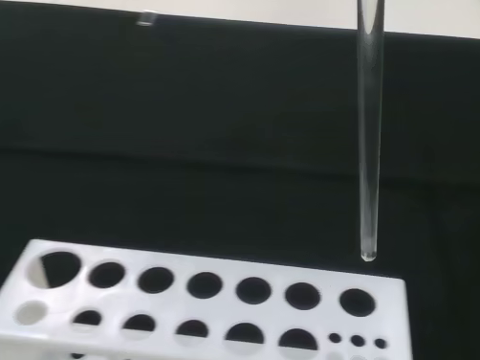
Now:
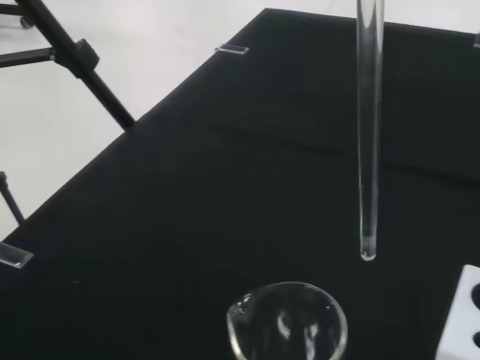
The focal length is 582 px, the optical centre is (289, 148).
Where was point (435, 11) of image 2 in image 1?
[165, 2]
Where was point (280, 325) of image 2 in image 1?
out of view
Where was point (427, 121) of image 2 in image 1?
[73, 101]
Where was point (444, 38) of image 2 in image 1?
[107, 19]
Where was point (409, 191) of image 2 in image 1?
[38, 175]
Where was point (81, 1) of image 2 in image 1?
out of view
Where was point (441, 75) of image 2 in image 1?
[97, 55]
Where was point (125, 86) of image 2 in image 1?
out of view
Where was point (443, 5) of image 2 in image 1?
out of view
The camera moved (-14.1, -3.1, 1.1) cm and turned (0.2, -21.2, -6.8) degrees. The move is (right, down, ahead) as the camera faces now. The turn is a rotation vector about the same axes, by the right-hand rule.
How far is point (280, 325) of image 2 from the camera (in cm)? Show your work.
Match in image 1: out of view, so can't triangulate
Depth ≈ 37.0 cm
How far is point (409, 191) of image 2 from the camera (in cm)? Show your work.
Match in image 1: (38, 175)
Lens distortion: small
Corrected for the turn = (38, 175) rotated by (-0.2, 21.2, 6.8) degrees = (266, 160)
Shift in x = 266 - 409 = -143 px
Pixels from centre = 266 - 289 = -23 px
Depth = (focal length * move right - pixels from centre * move ahead) / shift = (582 * (-14.1) - (-23) * 1.1) / (-143) = (-8206.2 - (-25.3)) / (-143) = -8180.9 / (-143) = 57.2 cm
